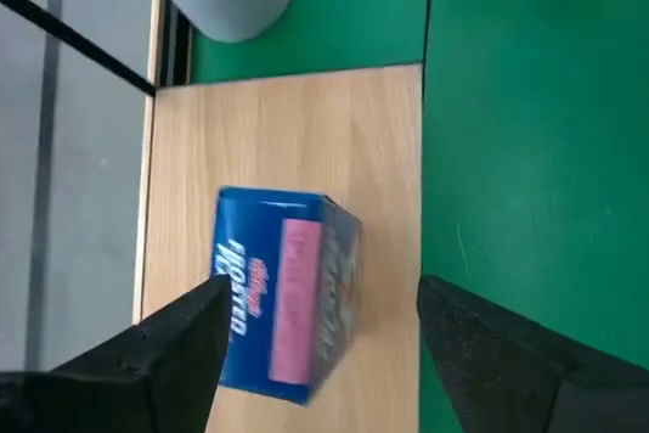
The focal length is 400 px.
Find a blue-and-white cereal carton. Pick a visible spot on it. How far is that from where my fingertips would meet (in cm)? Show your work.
Where the fingertips would meet: at (326, 291), depth ≈ 11.0 cm
Blue-and-white cereal carton: at (287, 292), depth ≈ 13.3 cm
Ahead = object depth - fingertip depth = 13.3 - 11.0 = 2.3 cm
Right of the fingertips ≈ -1.1 cm
Down from the fingertips ≈ 0.4 cm
Straight-line distance = √(ahead² + right² + down²) = √(2.3² + (-1.1)² + 0.4²) = 2.6 cm
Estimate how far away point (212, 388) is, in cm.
8.8
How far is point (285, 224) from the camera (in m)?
0.135
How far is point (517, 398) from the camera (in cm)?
6.7
